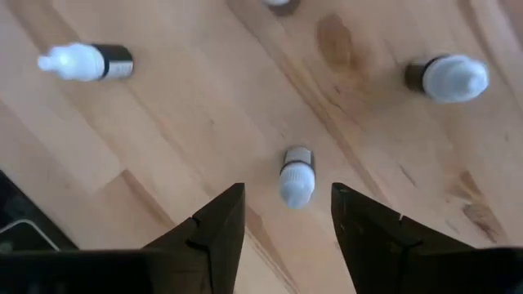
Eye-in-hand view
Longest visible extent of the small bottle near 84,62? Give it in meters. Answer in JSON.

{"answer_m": 0.05}

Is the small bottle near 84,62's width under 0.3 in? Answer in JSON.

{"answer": false}

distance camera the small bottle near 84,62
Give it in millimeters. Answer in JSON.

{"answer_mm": 125}

